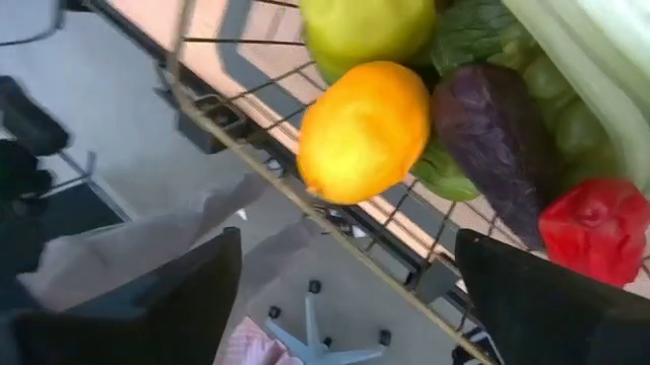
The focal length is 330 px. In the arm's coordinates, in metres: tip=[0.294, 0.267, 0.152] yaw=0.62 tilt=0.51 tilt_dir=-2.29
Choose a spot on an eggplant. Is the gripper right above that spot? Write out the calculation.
Eggplant: at (492, 142)
Where the gripper would land: (397, 186)
Gap right in the picture ≈ 0.033 m
Gap up in the picture ≈ 0.022 m
Picture right, in the arm's axes = (cos(yaw), sin(yaw)) = (cos(0.62), sin(0.62)) = (0.814, 0.581)
Picture up, in the arm's axes = (-sin(yaw), cos(yaw)) = (-0.581, 0.814)
Move = gap right × picture right + gap up × picture up = 0.033 × (0.814, 0.581) + 0.022 × (-0.581, 0.814) = (0.014, 0.037) m
New position = tip + move = (0.294, 0.267) + (0.014, 0.037) = (0.308, 0.304) m
Length of the move = √(0.014² + 0.037²) = 0.040 m
Lined up (within 0.02 m)? 0.040 ≥ 0.02, so no
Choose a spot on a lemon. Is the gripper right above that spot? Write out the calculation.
Lemon: at (363, 132)
Where the gripper would land: (397, 186)
Gap right in the picture ≈ -0.016 m
Gap up in the picture ≈ 0.024 m
Picture right, in the arm's axes = (cos(yaw), sin(yaw)) = (cos(0.62), sin(0.62)) = (0.814, 0.581)
Picture up, in the arm's axes = (-sin(yaw), cos(yaw)) = (-0.581, 0.814)
Move = gap right × picture right + gap up × picture up = -0.016 × (0.814, 0.581) + 0.024 × (-0.581, 0.814) = (-0.027, 0.010) m
New position = tip + move = (0.294, 0.267) + (-0.027, 0.010) = (0.267, 0.277) m
Length of the move = √((-0.027)² + 0.010²) = 0.029 m
Lined up (within 0.02 m)? 0.029 ≥ 0.02, so no
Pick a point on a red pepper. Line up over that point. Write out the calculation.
Red pepper: at (596, 228)
Where the gripper would land: (397, 186)
Gap right in the picture ≈ 0.071 m
Gap up in the picture ≈ 0.002 m
Picture right, in the arm's axes = (cos(yaw), sin(yaw)) = (cos(0.62), sin(0.62)) = (0.814, 0.581)
Picture up, in the arm's axes = (-sin(yaw), cos(yaw)) = (-0.581, 0.814)
Move = gap right × picture right + gap up × picture up = 0.071 × (0.814, 0.581) + 0.002 × (-0.581, 0.814) = (0.057, 0.043) m
New position = tip + move = (0.294, 0.267) + (0.057, 0.043) = (0.351, 0.310) m
Length of the move = √(0.057² + 0.043²) = 0.071 m
Lined up already (within 0.02 m)? 0.071 ≥ 0.02, so no
